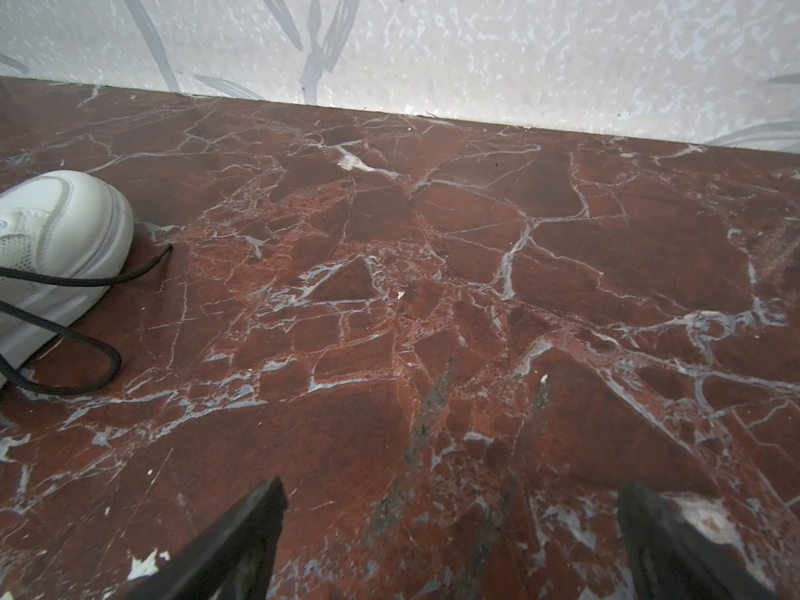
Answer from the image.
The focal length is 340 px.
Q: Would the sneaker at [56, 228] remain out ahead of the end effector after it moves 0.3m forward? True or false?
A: False
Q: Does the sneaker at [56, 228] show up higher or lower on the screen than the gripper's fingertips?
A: Higher
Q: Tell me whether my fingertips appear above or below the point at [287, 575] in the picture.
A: Above
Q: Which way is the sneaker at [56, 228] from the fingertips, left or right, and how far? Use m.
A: 0.229m to the left
